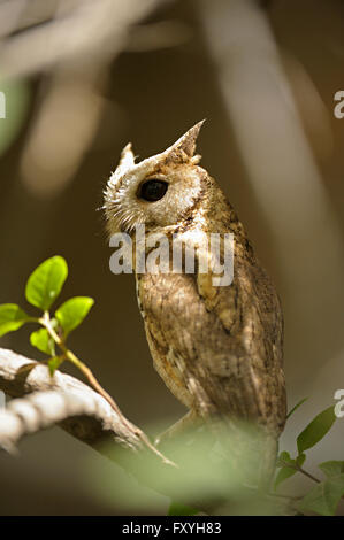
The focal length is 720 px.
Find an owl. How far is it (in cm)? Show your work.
Pixel: (191, 306)
Opposite edges: (129, 145), (267, 450)
Apparent size = √((267 − 129)² + (450 − 145)²) = 335 px
Actual size ≈ 21.5 cm
Distance = focal length × actual size / apparent size = 720 × 21.5 / 335 = 46.2 cm
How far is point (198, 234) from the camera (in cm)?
48.0
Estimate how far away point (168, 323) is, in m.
0.452
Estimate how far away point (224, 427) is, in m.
0.433
